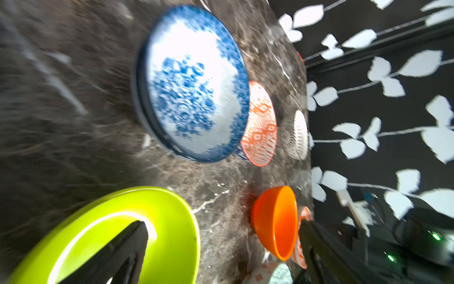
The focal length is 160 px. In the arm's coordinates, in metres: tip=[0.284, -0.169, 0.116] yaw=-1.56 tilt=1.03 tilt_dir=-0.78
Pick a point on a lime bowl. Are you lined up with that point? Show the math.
Lime bowl: at (172, 232)
Going straight down, the gripper lands at: (165, 210)
Offset right in the picture ≈ 0.014 m
Offset up in the picture ≈ -0.022 m
Picture right, in the arm's axes = (cos(yaw), sin(yaw)) = (cos(-1.56), sin(-1.56)) = (0.011, -1.000)
Picture up, in the arm's axes = (-sin(yaw), cos(yaw)) = (1.000, 0.011)
Move = offset right * picture right + offset up * picture up = 0.014 * (0.011, -1.000) + (-0.022) * (1.000, 0.011) = (-0.022, -0.014) m
Goal = tip + move = (0.284, -0.169) + (-0.022, -0.014) = (0.262, -0.183) m
Distance to move = sqrt((-0.022)^2 + (-0.014)^2) = 0.026 m
Lined up (within 0.02 m)? 0.026 >= 0.02, so no
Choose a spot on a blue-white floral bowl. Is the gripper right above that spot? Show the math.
Blue-white floral bowl: at (194, 83)
Going straight down, the gripper lands at: (165, 210)
Offset right in the picture ≈ 0.027 m
Offset up in the picture ≈ 0.120 m
Picture right, in the arm's axes = (cos(yaw), sin(yaw)) = (cos(-1.56), sin(-1.56)) = (0.011, -1.000)
Picture up, in the arm's axes = (-sin(yaw), cos(yaw)) = (1.000, 0.011)
Move = offset right * picture right + offset up * picture up = 0.027 * (0.011, -1.000) + 0.120 * (1.000, 0.011) = (0.120, -0.026) m
Goal = tip + move = (0.284, -0.169) + (0.120, -0.026) = (0.404, -0.195) m
Distance to move = sqrt(0.120^2 + (-0.026)^2) = 0.123 m
Lined up (within 0.02 m)? 0.123 >= 0.02, so no
